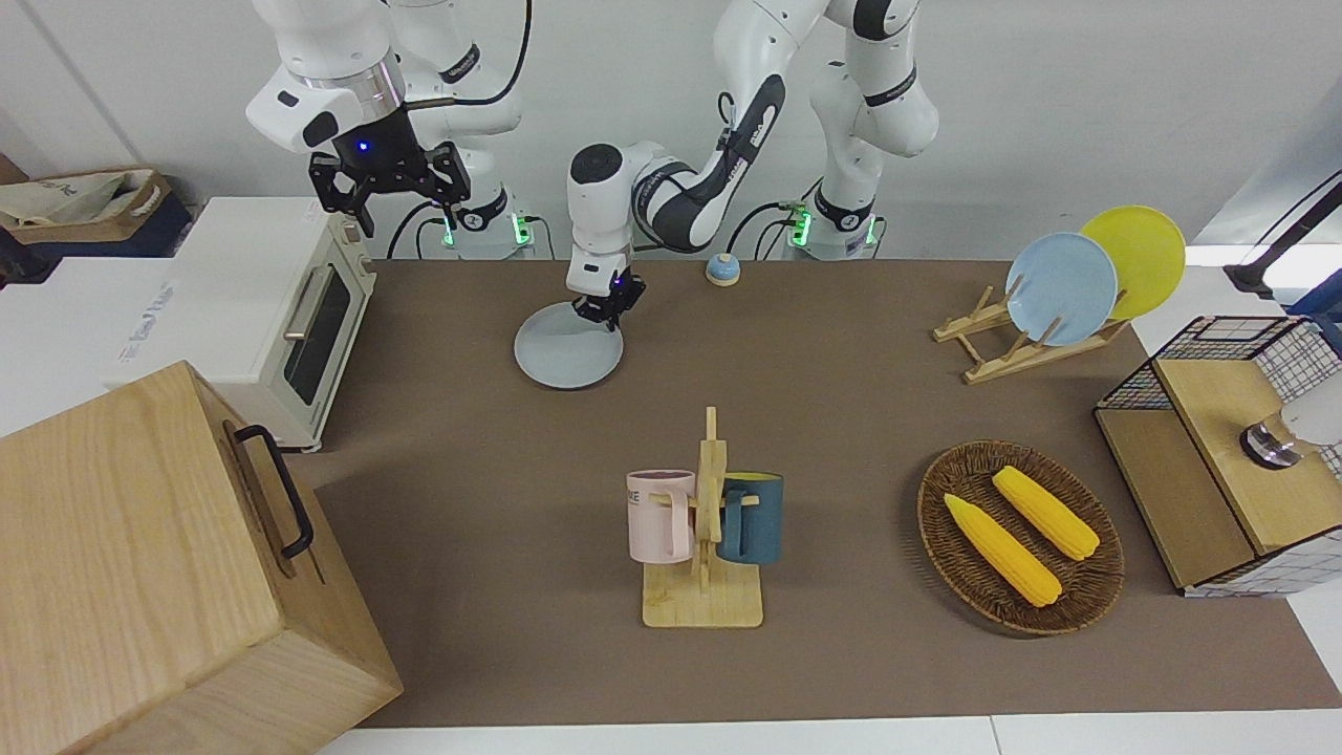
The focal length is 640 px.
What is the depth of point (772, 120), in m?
0.857
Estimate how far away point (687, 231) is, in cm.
86.1
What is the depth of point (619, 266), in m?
0.945
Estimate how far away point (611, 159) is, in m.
0.836
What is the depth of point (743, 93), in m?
0.828
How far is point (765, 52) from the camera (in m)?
0.820
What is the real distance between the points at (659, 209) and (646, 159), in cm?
7.6
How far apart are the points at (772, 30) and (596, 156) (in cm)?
27.3
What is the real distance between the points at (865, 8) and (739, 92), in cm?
20.5
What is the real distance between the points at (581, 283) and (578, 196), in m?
0.130
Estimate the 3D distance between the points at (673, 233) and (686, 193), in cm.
5.4
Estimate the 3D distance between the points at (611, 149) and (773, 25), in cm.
25.5
